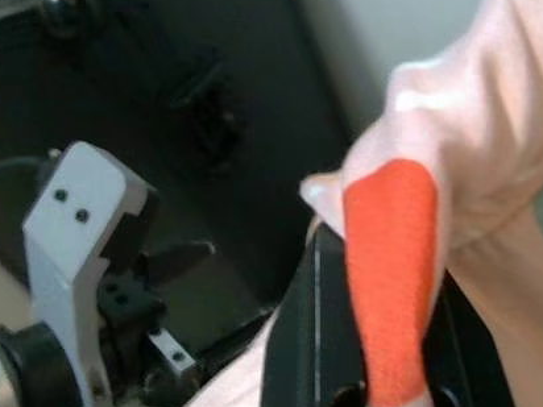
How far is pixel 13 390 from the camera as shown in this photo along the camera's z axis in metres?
0.228

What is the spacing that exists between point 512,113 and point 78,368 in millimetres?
207

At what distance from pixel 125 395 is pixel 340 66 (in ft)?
2.294

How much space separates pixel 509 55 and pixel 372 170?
0.139 ft

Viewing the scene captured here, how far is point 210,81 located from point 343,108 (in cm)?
37.7

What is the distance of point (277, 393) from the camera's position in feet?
0.223

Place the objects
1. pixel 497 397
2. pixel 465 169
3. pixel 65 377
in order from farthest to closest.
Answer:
pixel 65 377, pixel 465 169, pixel 497 397

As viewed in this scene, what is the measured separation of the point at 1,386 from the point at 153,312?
65 millimetres

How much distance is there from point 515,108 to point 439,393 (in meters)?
0.054

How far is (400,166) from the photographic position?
0.075 meters

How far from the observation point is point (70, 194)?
21.9cm

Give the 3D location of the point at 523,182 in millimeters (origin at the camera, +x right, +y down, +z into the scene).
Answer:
(49, -4, 101)

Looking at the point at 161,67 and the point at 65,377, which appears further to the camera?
the point at 161,67

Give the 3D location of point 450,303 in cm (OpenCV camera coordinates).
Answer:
(2.4, 1.4, 7.2)

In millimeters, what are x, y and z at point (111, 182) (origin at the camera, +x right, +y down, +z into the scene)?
(-61, -8, 210)

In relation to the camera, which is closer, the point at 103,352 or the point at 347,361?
the point at 347,361

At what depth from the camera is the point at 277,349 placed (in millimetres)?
72

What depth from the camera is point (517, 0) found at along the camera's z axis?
0.106m

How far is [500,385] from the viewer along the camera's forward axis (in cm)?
6.6

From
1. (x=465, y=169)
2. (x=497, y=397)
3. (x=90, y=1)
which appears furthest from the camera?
(x=90, y=1)

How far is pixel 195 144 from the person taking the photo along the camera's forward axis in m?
0.565

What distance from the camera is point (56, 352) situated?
23.8 cm
